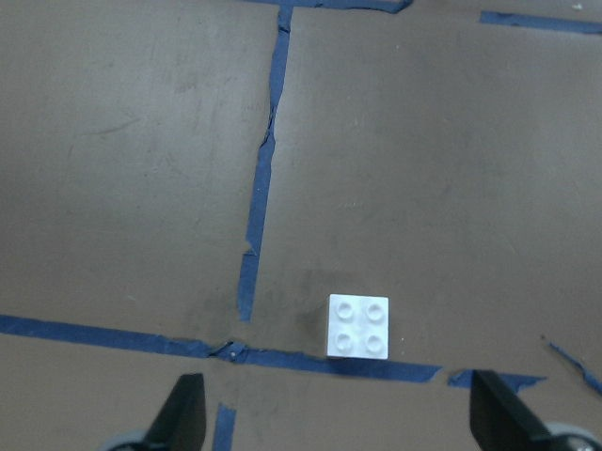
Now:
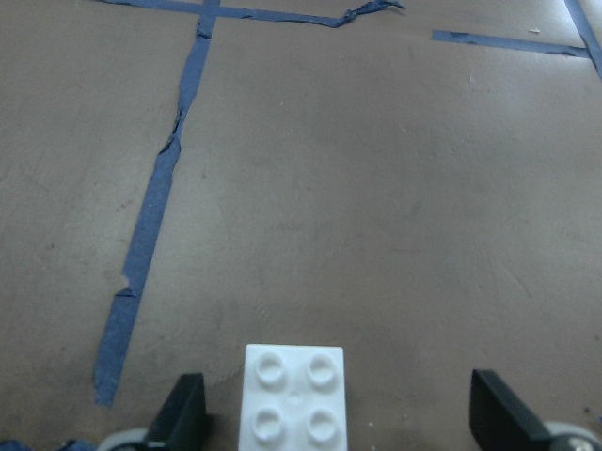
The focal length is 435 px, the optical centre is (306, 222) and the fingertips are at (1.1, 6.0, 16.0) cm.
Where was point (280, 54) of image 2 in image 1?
[348, 46]
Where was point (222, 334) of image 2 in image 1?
[311, 282]
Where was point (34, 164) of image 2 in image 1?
[176, 157]
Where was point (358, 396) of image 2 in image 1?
[395, 323]
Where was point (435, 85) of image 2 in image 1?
[476, 74]
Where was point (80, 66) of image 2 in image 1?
[192, 65]
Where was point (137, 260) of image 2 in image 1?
[254, 231]
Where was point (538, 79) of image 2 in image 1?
[568, 63]
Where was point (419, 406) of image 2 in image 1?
[433, 330]
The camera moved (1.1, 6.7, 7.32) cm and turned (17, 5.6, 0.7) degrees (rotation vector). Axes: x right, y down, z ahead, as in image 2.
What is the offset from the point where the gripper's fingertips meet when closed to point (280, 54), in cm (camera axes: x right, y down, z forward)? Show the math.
Same point in image 1: (348, 46)
Lens distortion: small
With the camera's turn undone = (348, 46) rotated by (-17, -5.6, -0.7) degrees = (302, 184)
Parallax in y = 184 − 54 = 130 px
Pixels from centre = 184 − 222 = -38 px
Depth = (focal length × move down − pixels from centre × move ahead) / parallax = (435 × 6.7 − (-38) × 7.32) / 130 = (2914.5 − (-278.16)) / 130 = 3192.66 / 130 = 24.6 cm
Right of the camera = (x − centre x) × depth / focal length = (280 − 306) × 24.6 / 435 = -1.5 cm
Down from the camera = (y − centre y) × depth / focal length = (54 − 222) × 24.6 / 435 = -9.5 cm
From the fingertips = (right, down, depth) − fingertips = (-1.5, -9.5, 24.6) − (1.1, 6.0, 16.0) = (-2.6, -15.5, 8.6) cm
Between the fingers? no
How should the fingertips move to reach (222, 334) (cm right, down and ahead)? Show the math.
Same point in image 1: (311, 282)
Lens distortion: small
With the camera's turn undone = (311, 282) rotated by (-17, -5.6, -0.7) degrees = (268, 424)
Parallax in y = 424 − 334 = 90 px
Pixels from centre = 424 − 222 = 202 px
Depth = (focal length × move down − pixels from centre × move ahead) / parallax = (435 × 6.7 − 202 × 7.32) / 90 = (2914.5 − 1478.64) / 90 = 1435.86 / 90 = 16.0 cm
Right of the camera = (x − centre x) × depth / focal length = (222 − 306) × 16.0 / 435 = -3.1 cm
Down from the camera = (y − centre y) × depth / focal length = (334 − 222) × 16.0 / 435 = 4.1 cm
From the fingertips = (right, down, depth) − fingertips = (-3.1, 4.1, 16.0) − (1.1, 6.0, 16.0) = (-4.2, -1.9, 0.0) cm
Between the fingers? no
